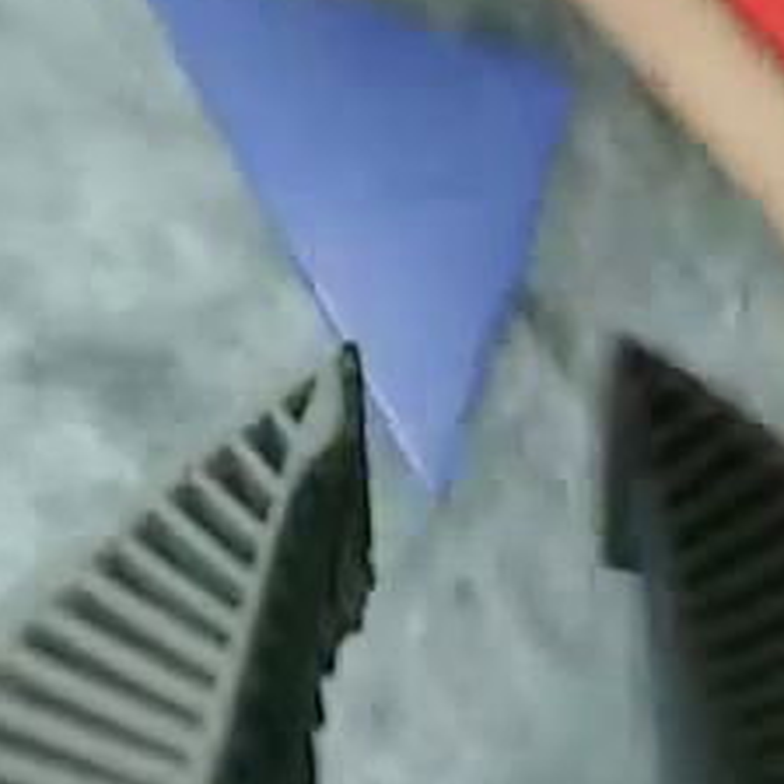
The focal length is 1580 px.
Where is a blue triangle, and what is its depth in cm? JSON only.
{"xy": [369, 148], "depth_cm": 16.4}
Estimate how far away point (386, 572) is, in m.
0.18
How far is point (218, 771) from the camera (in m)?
0.09
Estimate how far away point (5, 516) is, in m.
0.18
